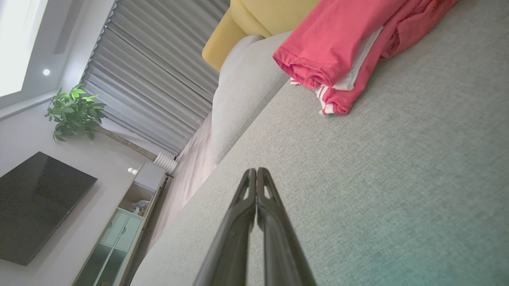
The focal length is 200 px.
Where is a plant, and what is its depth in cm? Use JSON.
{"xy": [75, 111], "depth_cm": 265.8}
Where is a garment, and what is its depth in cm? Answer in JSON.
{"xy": [350, 44], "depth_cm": 17.7}
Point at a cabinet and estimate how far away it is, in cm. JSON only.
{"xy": [127, 222], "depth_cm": 213.3}
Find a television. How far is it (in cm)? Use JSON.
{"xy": [35, 206], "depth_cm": 184.8}
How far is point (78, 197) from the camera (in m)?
2.189
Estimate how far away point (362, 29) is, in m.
0.169
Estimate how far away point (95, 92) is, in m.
3.315
